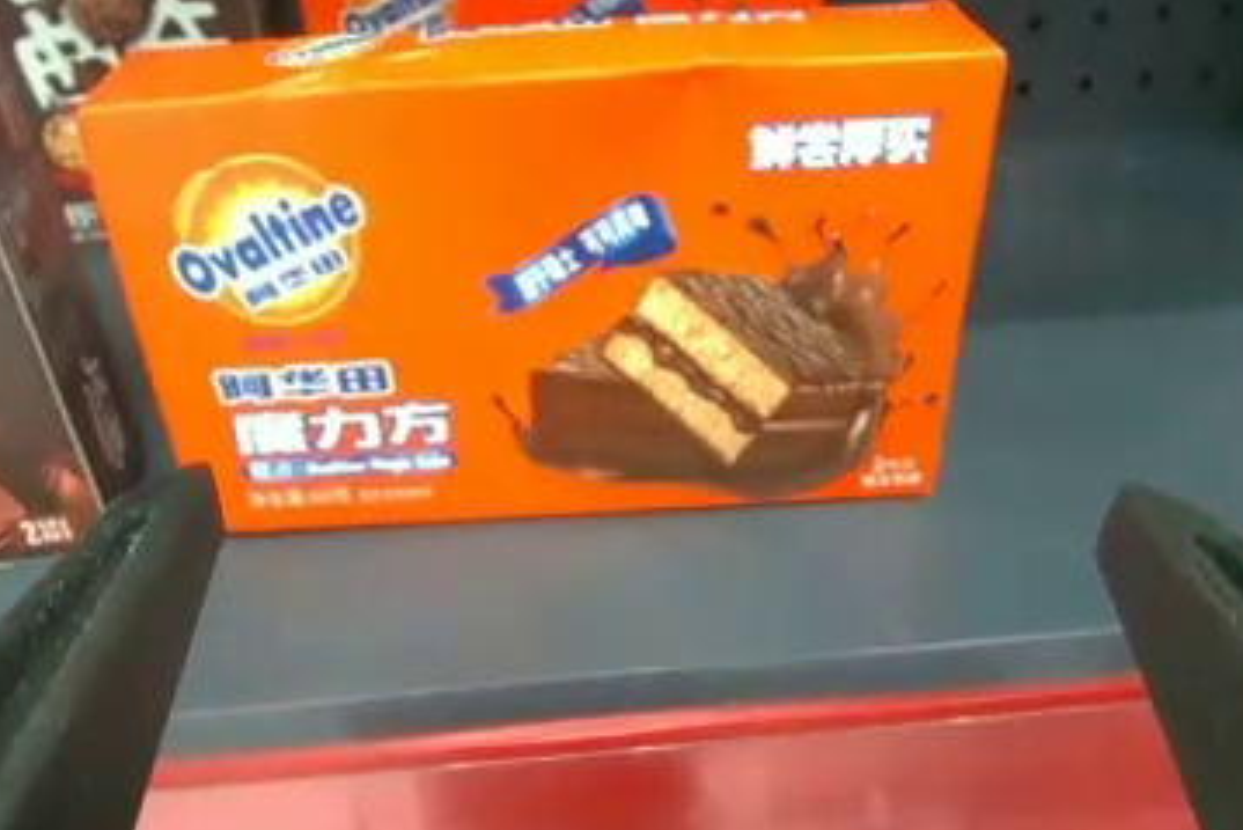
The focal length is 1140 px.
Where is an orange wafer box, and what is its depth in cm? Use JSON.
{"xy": [536, 255], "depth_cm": 22.8}
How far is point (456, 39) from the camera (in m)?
0.214
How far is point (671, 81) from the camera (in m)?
0.208
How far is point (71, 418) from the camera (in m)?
0.250
